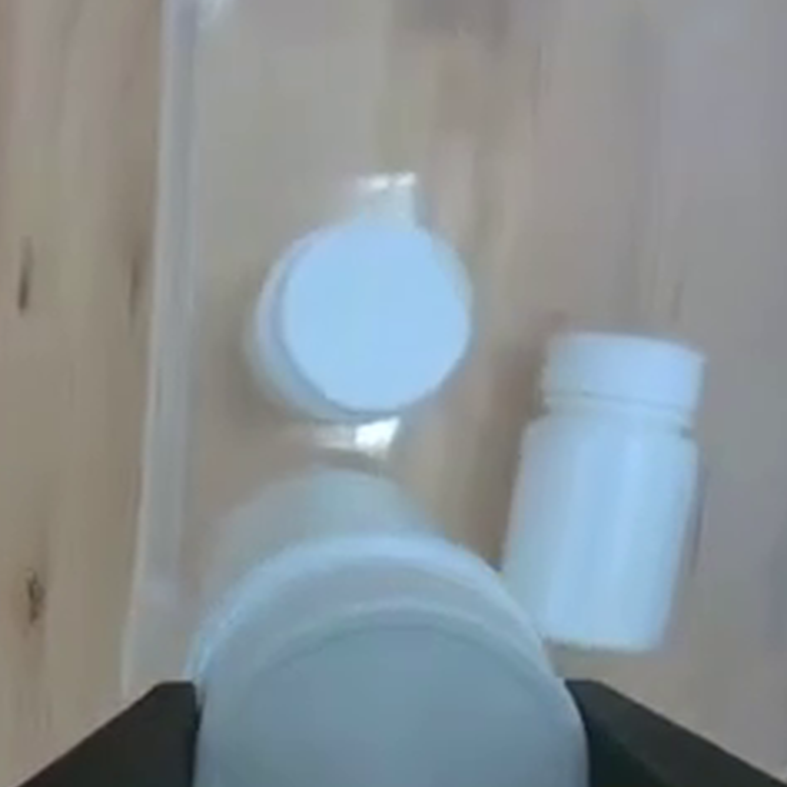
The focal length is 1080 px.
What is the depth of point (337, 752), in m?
0.096
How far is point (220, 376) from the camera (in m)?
0.269
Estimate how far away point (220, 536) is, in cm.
27.3
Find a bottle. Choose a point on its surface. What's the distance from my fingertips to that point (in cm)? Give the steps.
Where the fingertips would meet: at (380, 721), depth ≈ 10.9 cm
Bottle: at (609, 476), depth ≈ 23.9 cm
Forward = object depth − fingertip depth = 23.9 − 10.9 = 13.0 cm
Right of the fingertips ≈ 6.3 cm
Down from the fingertips ≈ -3.2 cm
Distance = √(forward² + right² + down²) = √(13.0² + 6.3² + (-3.2)²) = 14.8 cm
